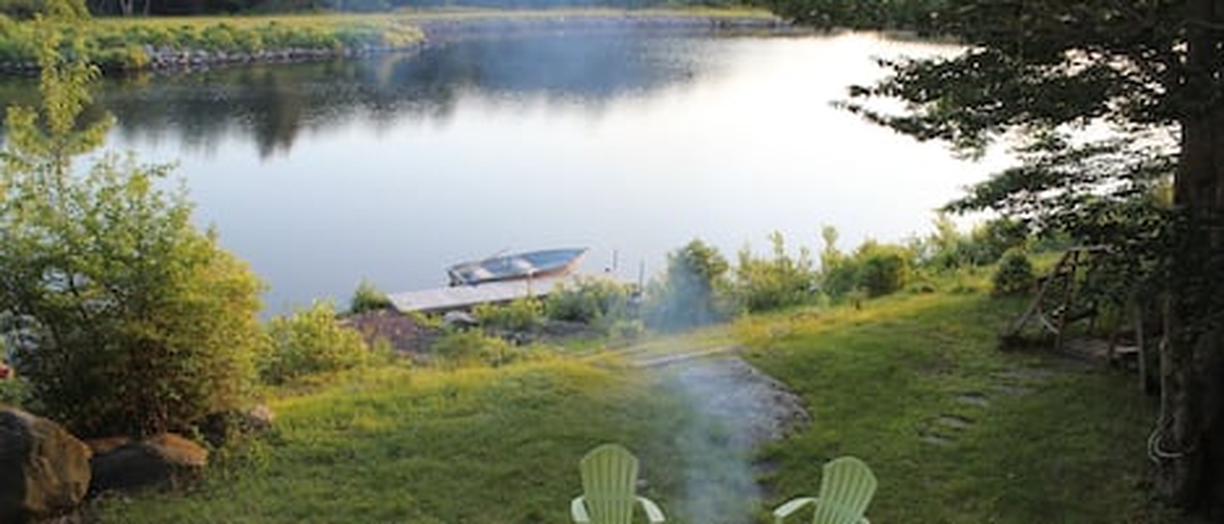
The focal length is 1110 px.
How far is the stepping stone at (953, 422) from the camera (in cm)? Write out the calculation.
Edges: (935, 419), (972, 424)
Real size ~ 18.8 cm
Size in the image = sqrt((972 - 935)**2 + (424 - 419)**2) = 37 px
Depth = focal length * real size / size in the image = 1110 * 18.8 / 37 = 564.0 cm
